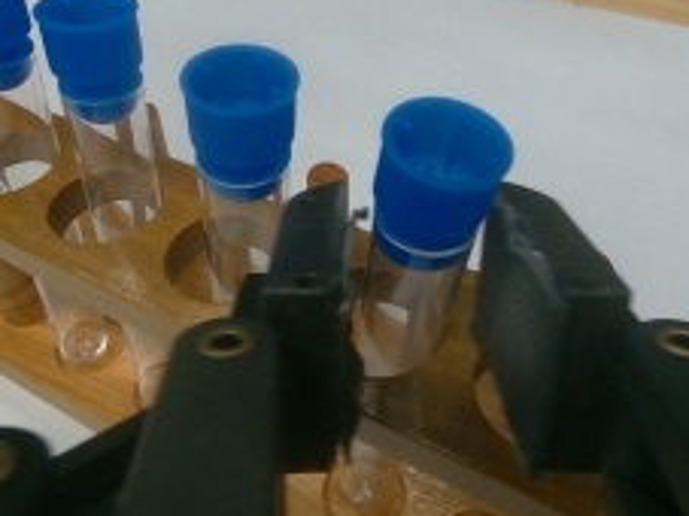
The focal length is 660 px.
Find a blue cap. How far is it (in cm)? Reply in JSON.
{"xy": [86, 16], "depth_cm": 11.0}
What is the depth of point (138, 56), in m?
0.112
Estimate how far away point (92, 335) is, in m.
0.182
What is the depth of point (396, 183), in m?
0.073
